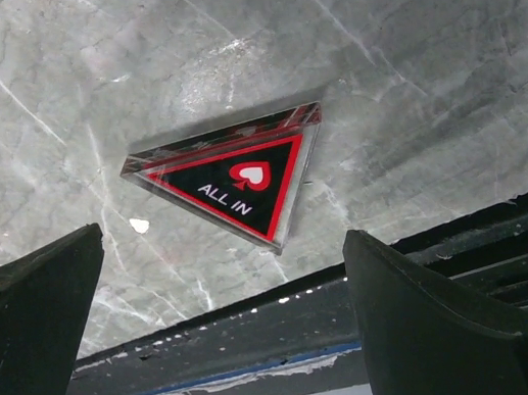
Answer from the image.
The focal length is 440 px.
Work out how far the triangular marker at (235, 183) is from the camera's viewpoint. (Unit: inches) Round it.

6 in.

